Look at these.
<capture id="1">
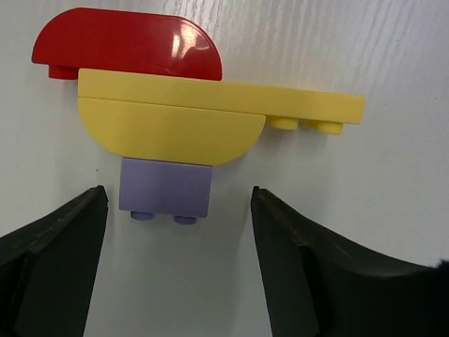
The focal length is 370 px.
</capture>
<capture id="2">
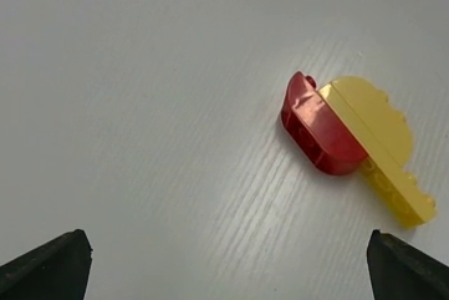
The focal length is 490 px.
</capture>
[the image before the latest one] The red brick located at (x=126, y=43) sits 12.2 cm from the camera.
